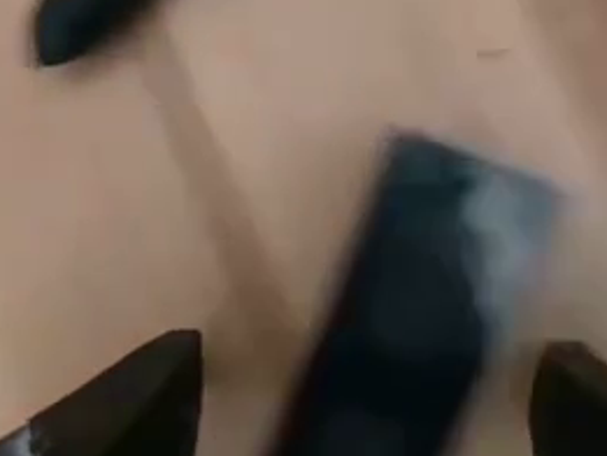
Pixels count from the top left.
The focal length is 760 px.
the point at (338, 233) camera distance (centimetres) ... 11.0
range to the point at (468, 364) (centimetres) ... 10.9
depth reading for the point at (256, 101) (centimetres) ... 11.1
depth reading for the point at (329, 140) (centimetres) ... 11.0
